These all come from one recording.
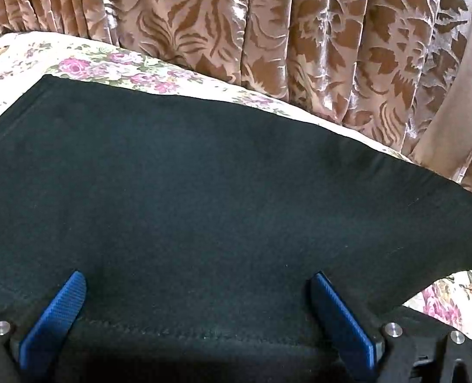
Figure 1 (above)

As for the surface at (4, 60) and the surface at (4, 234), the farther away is the surface at (4, 60).
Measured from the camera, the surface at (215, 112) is 21 cm away.
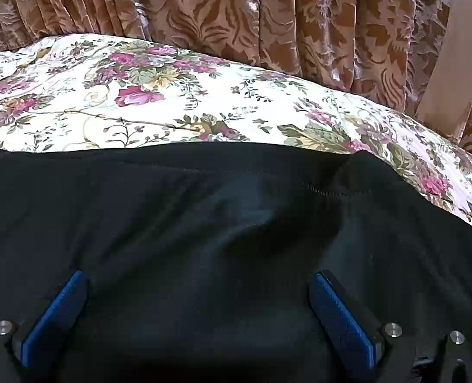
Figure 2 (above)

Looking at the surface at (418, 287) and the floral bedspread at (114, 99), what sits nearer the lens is the surface at (418, 287).
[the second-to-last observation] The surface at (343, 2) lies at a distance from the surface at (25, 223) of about 43 cm.
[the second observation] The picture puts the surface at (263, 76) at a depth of 38 cm.
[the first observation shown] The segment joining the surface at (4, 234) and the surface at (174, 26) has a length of 37 cm.
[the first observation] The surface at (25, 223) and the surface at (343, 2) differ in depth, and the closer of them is the surface at (25, 223).
